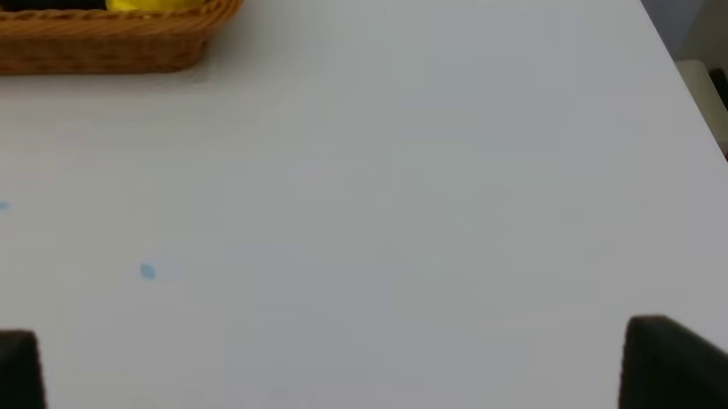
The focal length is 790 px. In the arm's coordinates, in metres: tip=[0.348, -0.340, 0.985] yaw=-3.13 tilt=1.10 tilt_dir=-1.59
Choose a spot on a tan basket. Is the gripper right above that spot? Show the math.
Tan basket: pixel (59, 39)
Where the gripper would land: below the image
Offset right in the image ≈ -0.143 m
Offset up in the image ≈ 0.319 m
Image right, in the arm's axes = (cos(yaw), sin(yaw)) = (cos(-3.13), sin(-3.13)) = (-1.000, -0.012)
Image up, in the arm's axes = (-sin(yaw), cos(yaw)) = (0.012, -1.000)
Move = offset right * image right + offset up * image up = -0.143 * (-1.000, -0.012) + 0.319 * (0.012, -1.000) = (0.147, -0.317) m
Target = tip + move = (0.348, -0.340) + (0.147, -0.317) = (0.495, -0.657) m
Length of the move = sqrt(0.147^2 + (-0.317)^2) = 0.349 m
Lined up (within 0.02 m)? 0.349 >= 0.02, so no
